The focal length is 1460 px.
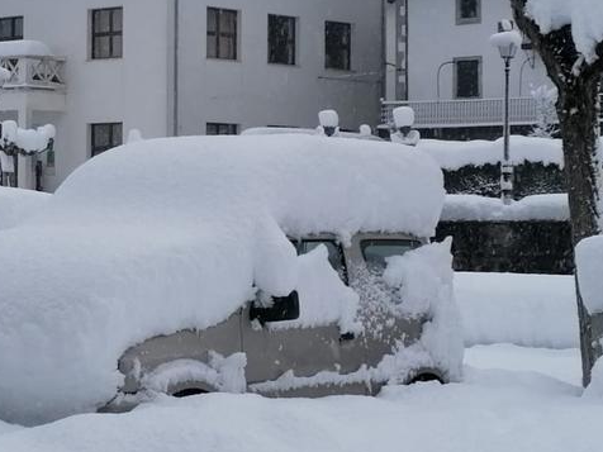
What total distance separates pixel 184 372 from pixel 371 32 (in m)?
38.3

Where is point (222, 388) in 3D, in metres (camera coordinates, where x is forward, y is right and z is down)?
(8.85, -0.48, 0.98)

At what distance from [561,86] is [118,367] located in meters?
6.65

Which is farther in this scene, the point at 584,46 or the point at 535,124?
the point at 535,124

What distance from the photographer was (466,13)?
1672 inches

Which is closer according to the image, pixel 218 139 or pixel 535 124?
pixel 218 139

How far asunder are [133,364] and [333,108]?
3657 cm

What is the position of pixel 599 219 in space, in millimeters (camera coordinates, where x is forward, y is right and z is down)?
(13740, 2757, -63)

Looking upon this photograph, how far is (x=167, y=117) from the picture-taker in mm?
40197

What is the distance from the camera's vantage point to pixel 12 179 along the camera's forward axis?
42.3 metres

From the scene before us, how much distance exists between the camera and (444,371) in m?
10.6

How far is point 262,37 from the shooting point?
140 feet

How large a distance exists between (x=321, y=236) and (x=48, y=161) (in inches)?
1319

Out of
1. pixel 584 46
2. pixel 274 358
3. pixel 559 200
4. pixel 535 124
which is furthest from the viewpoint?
pixel 535 124

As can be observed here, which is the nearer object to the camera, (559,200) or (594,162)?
(594,162)

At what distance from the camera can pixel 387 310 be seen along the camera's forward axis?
10188 millimetres

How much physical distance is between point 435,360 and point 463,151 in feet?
74.7

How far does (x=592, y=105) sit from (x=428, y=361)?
4047 mm

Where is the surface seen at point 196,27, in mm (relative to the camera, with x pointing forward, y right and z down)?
(40918, -2950, -5622)

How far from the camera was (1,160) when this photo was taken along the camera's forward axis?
4089 centimetres

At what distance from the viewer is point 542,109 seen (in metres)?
38.8

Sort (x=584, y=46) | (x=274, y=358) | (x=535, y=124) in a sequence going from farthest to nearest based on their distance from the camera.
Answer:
(x=535, y=124), (x=584, y=46), (x=274, y=358)

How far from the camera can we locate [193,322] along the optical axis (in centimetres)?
873
